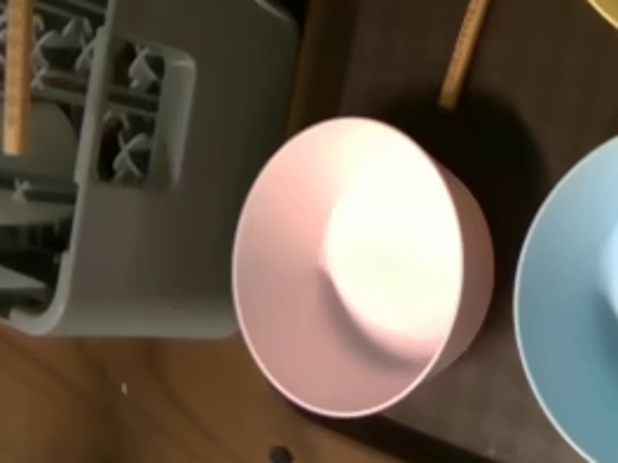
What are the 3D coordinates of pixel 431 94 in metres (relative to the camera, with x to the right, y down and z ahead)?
(0.056, -0.061, 0.339)

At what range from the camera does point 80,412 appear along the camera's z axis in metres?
0.505

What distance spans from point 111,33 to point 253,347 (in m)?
0.141

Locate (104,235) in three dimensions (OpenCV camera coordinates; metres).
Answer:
(-0.083, 0.002, 0.348)

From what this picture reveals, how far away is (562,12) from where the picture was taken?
297mm

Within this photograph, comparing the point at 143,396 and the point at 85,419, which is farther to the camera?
the point at 85,419

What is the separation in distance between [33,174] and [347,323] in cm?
20.3

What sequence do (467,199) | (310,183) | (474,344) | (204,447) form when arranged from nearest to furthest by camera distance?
(467,199) → (474,344) → (310,183) → (204,447)

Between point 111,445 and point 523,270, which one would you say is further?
point 111,445

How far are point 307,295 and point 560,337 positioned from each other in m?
0.134

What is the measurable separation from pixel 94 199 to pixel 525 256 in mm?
185

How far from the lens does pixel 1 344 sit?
1.872ft

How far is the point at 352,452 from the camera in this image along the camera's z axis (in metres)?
0.360

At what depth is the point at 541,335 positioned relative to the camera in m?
0.253

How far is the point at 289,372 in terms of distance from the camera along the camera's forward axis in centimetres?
32.1

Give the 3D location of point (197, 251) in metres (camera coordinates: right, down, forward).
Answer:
(-0.050, 0.010, 0.380)

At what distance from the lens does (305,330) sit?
0.344 m

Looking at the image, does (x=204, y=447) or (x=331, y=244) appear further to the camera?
(x=204, y=447)

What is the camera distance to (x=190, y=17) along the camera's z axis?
35.7 centimetres

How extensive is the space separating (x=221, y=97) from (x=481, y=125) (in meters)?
0.126

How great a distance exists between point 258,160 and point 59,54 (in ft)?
0.616

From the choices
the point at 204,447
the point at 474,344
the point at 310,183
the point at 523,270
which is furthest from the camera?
the point at 204,447

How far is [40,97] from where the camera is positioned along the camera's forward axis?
0.494 meters
